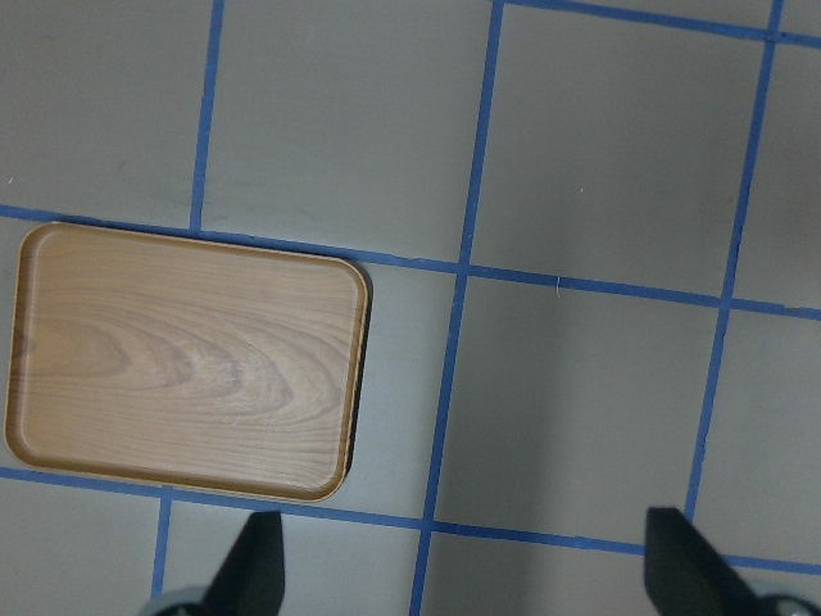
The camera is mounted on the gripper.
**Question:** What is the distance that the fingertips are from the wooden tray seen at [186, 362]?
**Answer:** Around 0.436 m, I'd say.

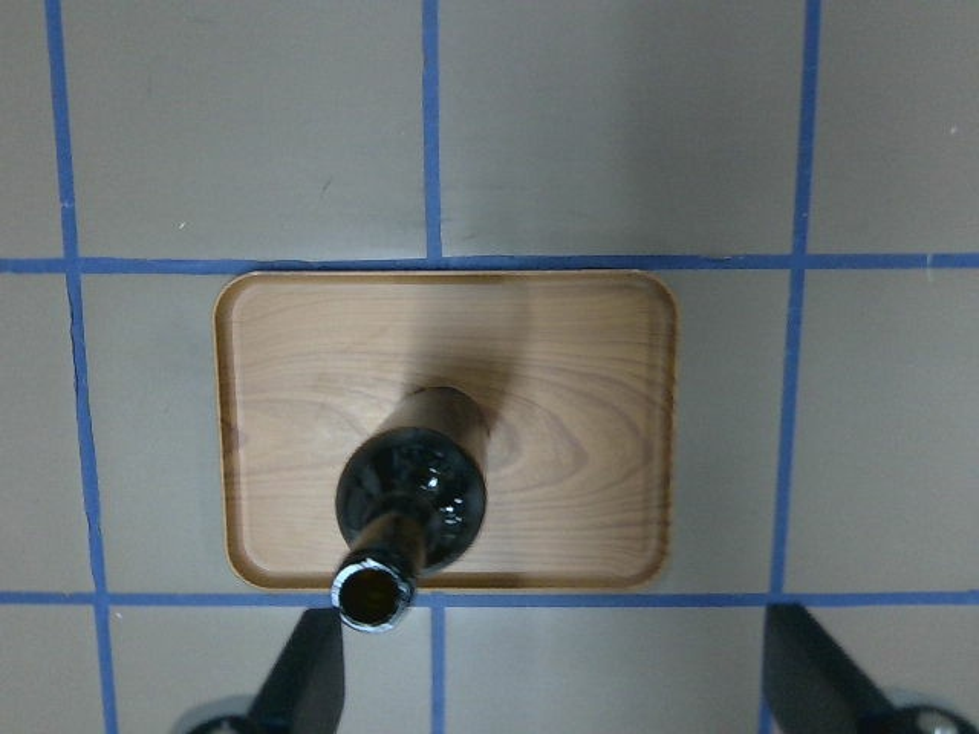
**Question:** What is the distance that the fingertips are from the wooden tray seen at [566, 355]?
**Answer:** Around 0.330 m, I'd say.

